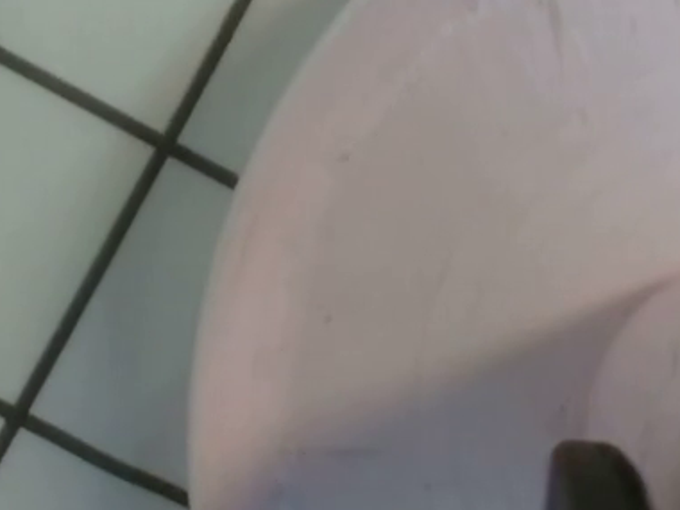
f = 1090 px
I'm checking: the plate at pixel column 480, row 129 further than 290 millimetres from the camera? Write 1 for yes and 0 for no.
0

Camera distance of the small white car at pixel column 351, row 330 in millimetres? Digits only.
Not found

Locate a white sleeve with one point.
Not in the image

What's the distance from my viewpoint to the surface at column 178, row 192 in millimetres? Digits only.
208

